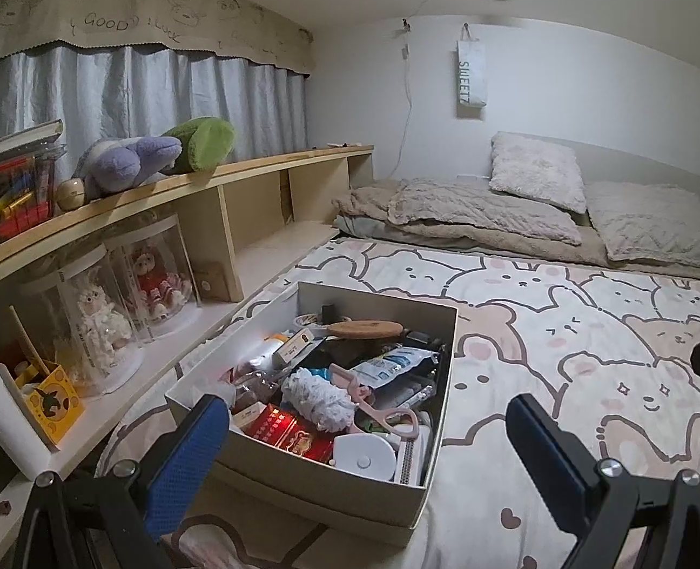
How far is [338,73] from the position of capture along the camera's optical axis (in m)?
1.338

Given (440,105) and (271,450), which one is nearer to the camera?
(271,450)

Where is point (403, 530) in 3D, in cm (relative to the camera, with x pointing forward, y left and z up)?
(22.9, -4.5, -21.3)

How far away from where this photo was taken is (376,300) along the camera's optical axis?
503 mm

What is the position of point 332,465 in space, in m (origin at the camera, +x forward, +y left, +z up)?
(0.245, 0.016, -0.148)

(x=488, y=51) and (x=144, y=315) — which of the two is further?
(x=488, y=51)

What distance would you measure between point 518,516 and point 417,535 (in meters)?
0.111

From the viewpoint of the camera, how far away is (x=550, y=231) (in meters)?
0.939

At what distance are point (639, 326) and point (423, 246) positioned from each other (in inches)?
27.98

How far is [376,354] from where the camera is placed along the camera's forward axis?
1.340 feet

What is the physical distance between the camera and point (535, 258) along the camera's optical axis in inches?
37.37

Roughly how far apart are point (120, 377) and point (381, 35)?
5.156 feet

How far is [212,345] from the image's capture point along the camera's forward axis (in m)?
0.553

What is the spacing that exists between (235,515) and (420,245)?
952mm

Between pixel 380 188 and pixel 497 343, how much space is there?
78.4 centimetres

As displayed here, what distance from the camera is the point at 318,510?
25.7 cm

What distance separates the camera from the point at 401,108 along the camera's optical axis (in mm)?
1326

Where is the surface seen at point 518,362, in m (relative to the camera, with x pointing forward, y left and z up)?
(0.511, -0.291, -0.132)

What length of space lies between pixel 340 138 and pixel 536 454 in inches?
62.48

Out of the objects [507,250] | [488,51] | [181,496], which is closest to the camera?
[181,496]

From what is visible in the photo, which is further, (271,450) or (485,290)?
(485,290)

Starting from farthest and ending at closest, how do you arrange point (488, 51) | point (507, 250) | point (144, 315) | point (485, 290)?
point (488, 51) > point (507, 250) > point (485, 290) > point (144, 315)

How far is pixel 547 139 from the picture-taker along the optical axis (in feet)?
3.761
